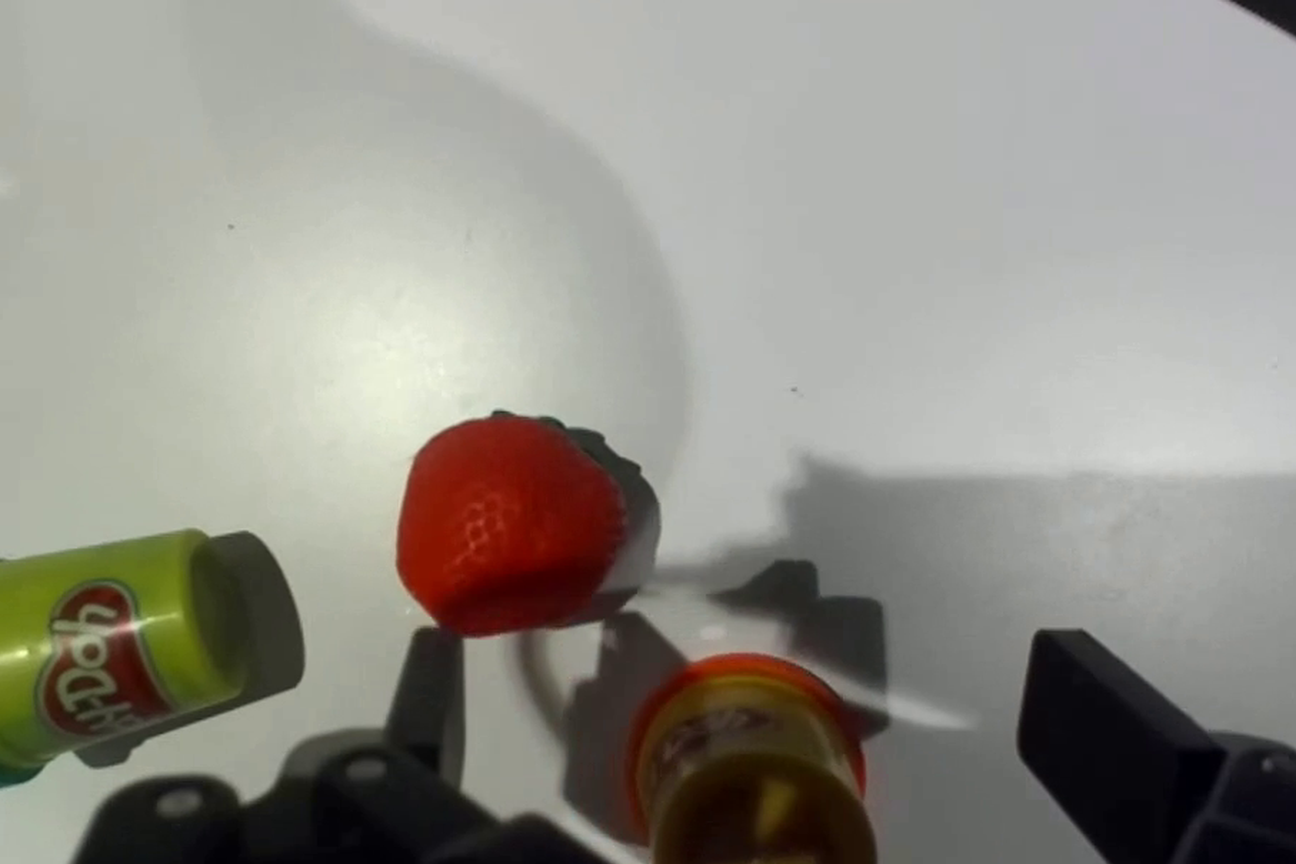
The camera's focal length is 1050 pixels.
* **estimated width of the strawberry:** 4.4 centimeters
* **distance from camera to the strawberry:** 19.2 centimeters
